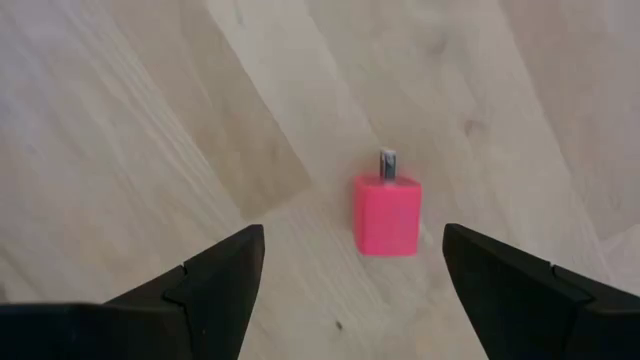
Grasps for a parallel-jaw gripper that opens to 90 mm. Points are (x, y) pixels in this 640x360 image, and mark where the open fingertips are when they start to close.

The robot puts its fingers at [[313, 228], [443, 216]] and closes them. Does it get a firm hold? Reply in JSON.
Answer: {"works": true}

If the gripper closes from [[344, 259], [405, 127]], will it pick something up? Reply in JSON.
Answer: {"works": true}

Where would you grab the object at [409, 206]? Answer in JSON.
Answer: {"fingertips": [[335, 194], [424, 196]]}

